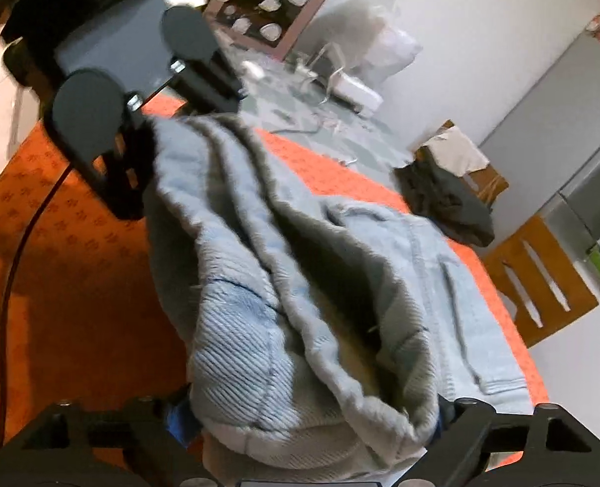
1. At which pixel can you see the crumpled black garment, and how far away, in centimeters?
(453, 205), 64 centimeters
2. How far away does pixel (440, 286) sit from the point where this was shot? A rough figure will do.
32 centimeters
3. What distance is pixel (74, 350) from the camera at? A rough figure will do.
19 centimeters
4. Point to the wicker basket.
I can't see the wicker basket here.
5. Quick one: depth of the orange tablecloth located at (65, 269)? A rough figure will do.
23 centimeters
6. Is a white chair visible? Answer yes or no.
no
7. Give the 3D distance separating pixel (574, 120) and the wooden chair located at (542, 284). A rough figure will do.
70 centimeters
